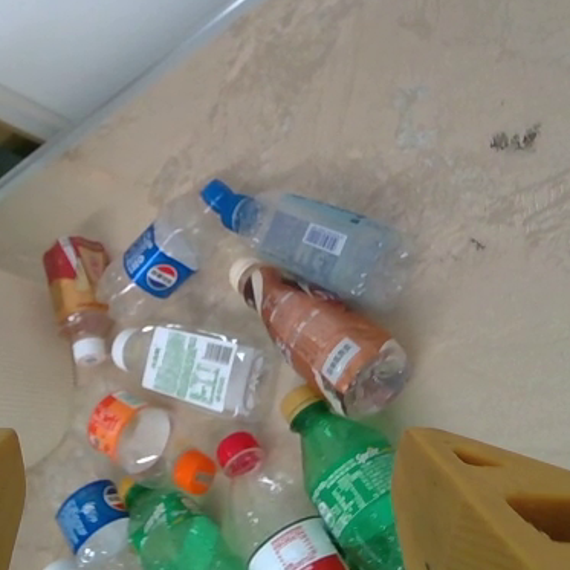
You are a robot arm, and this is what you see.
Prompt: The green bottle at x=188, y=563, relative to the gripper: left side or right side? Reply in plain English.
Response: Hmm, left.

Prompt: Which way is the white-labelled bottle at x=223, y=376, left or right of the gripper jaws? Reply in plain English.
Response: Should be right.

Prompt: Is the brown bottle at x=346, y=353 further left than the gripper is?
Response: No

Prompt: In the tool frame, what's the up/down move from the current aim to the green bottle at x=188, y=563? Reply in plain English.
Response: Moving 0.318 metres down aligns it.

Prompt: Relative to my fingertips, how far to the side is the blue cap at x=219, y=197? Reply in plain English.
Response: Maybe 0.007 metres to the right.

